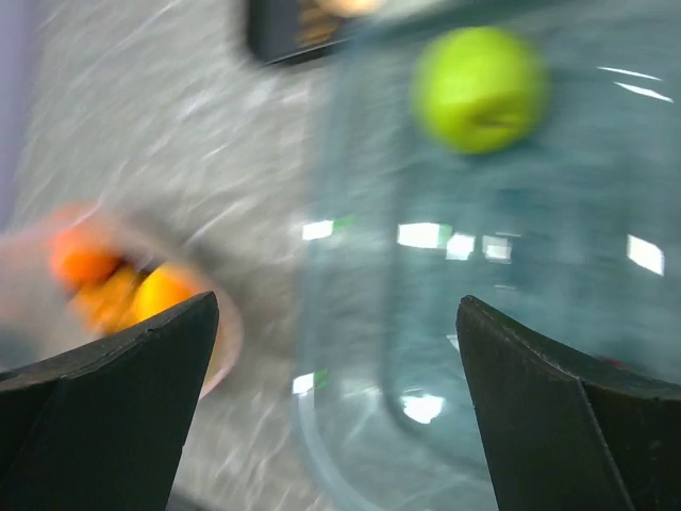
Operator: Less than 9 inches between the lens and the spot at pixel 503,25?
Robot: Nope
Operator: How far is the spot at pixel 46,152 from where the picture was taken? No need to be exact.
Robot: 24 inches
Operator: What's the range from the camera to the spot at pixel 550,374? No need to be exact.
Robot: 3 inches
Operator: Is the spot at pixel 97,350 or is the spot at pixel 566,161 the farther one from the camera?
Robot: The spot at pixel 566,161
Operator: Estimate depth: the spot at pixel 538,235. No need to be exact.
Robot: 12 inches
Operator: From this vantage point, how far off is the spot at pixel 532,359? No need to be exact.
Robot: 3 inches
